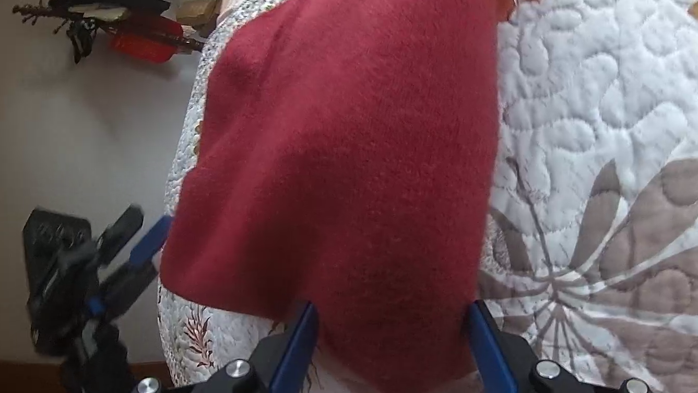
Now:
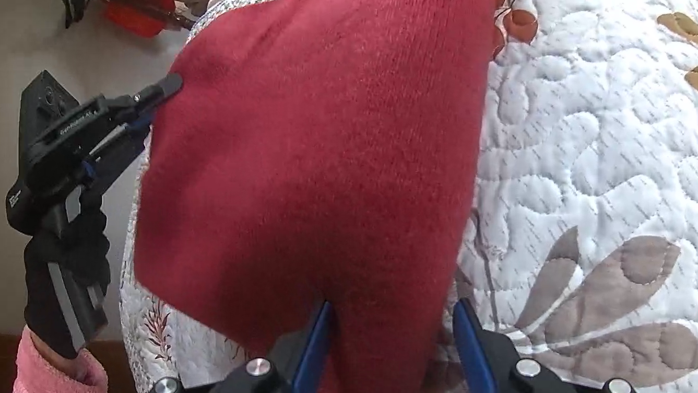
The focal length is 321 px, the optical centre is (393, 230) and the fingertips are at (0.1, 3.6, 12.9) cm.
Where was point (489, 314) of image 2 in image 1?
[541, 258]
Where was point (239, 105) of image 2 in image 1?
[264, 98]
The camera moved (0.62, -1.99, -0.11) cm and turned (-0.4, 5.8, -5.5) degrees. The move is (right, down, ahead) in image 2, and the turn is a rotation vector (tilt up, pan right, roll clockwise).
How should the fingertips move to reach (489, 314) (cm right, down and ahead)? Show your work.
Same point in image 1: (541, 258)
Lens distortion: small
Without the rotation = (541, 258) rotated by (0.4, -5.8, 5.5) degrees = (500, 267)
Parallax in y = 267 − 314 = -47 px
Pixels from centre = 267 − 230 = 37 px
Depth = (focal length × move down − pixels from centre × move ahead) / parallax = (321 × (-1.99) − 37 × (-0.11)) / (-47) = (-638.79 − (-4.07)) / (-47) = -634.72 / (-47) = 13.5 cm
Right of the camera ≈ 4.3 cm
Down from the camera ≈ 3.8 cm
From the fingertips = (right, down, depth) − fingertips = (4.3, 3.8, 13.5) − (0.1, 3.6, 12.9) = (4.2, 0.2, 0.6) cm
Would the fingertips close on that exact spot? maybe
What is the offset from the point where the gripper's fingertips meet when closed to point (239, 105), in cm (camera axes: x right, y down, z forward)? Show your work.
Same point in image 1: (264, 98)
Lens distortion: too large to triangulate
Depth ≈ 16.7 cm
Right of the camera ≈ -9.3 cm
Down from the camera ≈ -7.5 cm
From the fingertips = (right, down, depth) − fingertips = (-9.3, -7.5, 16.7) − (0.1, 3.6, 12.9) = (-9.4, -11.1, 3.8) cm
Would the fingertips close on that exact spot? no
